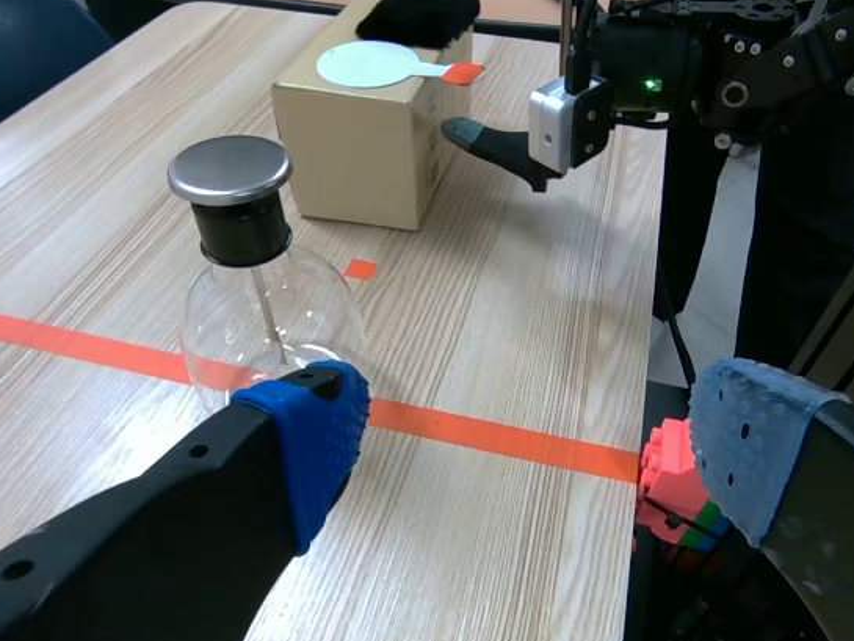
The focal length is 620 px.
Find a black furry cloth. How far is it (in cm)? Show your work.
Pixel: (419, 14)
Edge pixels: (375, 9), (473, 24)
Span in the image = √((473 - 375)² + (24 - 9)²) = 99 px
Real span ≈ 7.4 cm
Distance from the camera = focal length × real span / span in the image = 620 × 7.4 / 99 = 46.3 cm
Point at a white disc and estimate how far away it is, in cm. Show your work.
Pixel: (370, 61)
Edge pixels: (317, 64), (417, 64)
Span in the image = 417 - 317 = 100 px
Real span ≈ 6.8 cm
Distance from the camera = focal length × real span / span in the image = 620 × 6.8 / 100 = 42.2 cm
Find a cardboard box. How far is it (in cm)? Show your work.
Pixel: (370, 151)
Edge pixels: (298, 58), (430, 199)
Span in the image = √((430 - 298)² + (199 - 58)²) = 193 px
Real span ≈ 13.0 cm
Distance from the camera = focal length × real span / span in the image = 620 × 13.0 / 193 = 41.8 cm
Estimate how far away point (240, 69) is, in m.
0.625
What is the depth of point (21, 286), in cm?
41.9
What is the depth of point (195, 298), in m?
0.291
